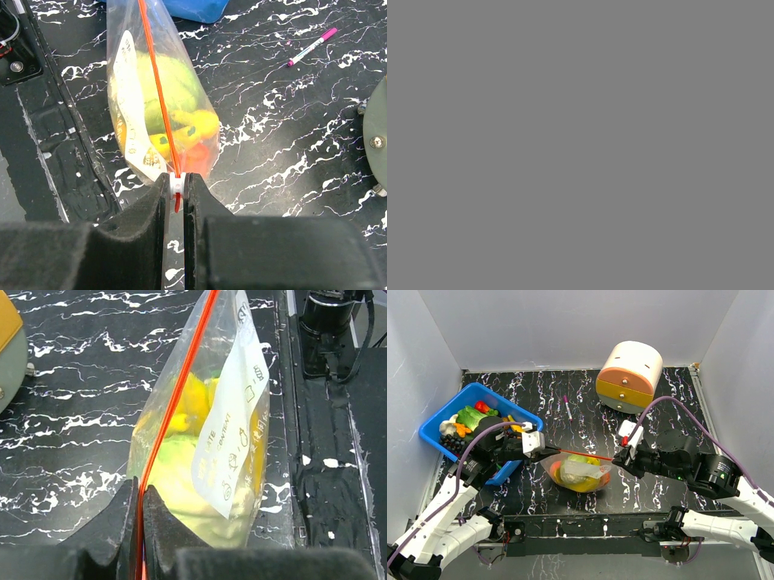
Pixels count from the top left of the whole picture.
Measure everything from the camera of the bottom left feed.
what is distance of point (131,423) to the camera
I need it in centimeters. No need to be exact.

48 centimeters

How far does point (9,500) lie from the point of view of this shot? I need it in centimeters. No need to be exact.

44 centimeters

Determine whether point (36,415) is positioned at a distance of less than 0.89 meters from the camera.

yes

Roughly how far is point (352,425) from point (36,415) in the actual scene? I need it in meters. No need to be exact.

0.46 meters

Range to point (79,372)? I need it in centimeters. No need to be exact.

55 centimeters

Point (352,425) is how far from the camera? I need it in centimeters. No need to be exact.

45 centimeters

